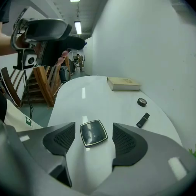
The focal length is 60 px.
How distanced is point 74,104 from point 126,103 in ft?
0.823

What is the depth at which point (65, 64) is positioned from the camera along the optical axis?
7.716ft

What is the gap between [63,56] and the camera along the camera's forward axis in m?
0.102

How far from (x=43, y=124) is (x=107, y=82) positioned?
1.322 meters

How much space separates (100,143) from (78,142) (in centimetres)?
6.2

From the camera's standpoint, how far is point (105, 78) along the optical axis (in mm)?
559

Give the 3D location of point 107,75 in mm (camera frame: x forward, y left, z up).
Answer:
(1029, -170, 421)

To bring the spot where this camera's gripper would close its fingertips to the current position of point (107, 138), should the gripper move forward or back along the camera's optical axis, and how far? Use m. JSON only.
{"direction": "forward", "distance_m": 0.030}

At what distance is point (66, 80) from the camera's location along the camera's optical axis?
214.3 cm

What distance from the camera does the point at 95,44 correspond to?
156.9 cm

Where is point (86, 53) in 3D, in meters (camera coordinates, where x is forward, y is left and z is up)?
(2.721, 0.624, 2.514)

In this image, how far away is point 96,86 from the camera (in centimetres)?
41.2

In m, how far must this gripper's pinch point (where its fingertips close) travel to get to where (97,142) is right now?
0.068

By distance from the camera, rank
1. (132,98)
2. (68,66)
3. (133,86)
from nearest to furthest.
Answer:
(132,98)
(133,86)
(68,66)

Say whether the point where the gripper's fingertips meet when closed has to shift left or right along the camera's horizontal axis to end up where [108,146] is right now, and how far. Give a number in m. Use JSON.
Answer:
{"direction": "right", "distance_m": 0.045}

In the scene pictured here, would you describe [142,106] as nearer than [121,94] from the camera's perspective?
Yes

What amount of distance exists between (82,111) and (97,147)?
0.137 m

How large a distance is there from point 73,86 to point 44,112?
125.1cm

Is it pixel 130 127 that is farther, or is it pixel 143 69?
pixel 143 69

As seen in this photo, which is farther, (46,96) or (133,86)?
(46,96)

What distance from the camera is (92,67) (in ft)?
8.681

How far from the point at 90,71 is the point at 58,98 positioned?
10.566 feet

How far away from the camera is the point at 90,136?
0.447 feet

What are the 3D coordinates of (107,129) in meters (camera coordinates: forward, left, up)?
(0.174, -0.031, -0.100)

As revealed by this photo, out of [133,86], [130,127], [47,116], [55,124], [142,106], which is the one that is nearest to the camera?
[130,127]

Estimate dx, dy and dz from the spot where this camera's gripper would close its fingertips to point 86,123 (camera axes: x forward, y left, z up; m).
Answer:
(0.059, 0.021, -0.029)

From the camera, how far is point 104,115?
0.217 meters
